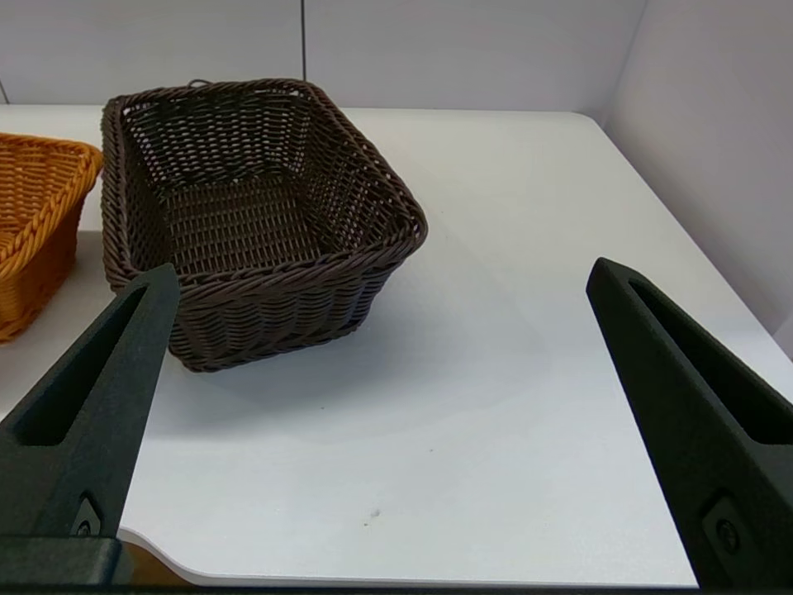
1. What is the distance between the camera and the dark brown basket located at (256, 197)?
20.8 in
2. Confirm or deny: the dark brown basket located at (256, 197) is wider than 3 in. Write 1 for yes and 0 for no.
1
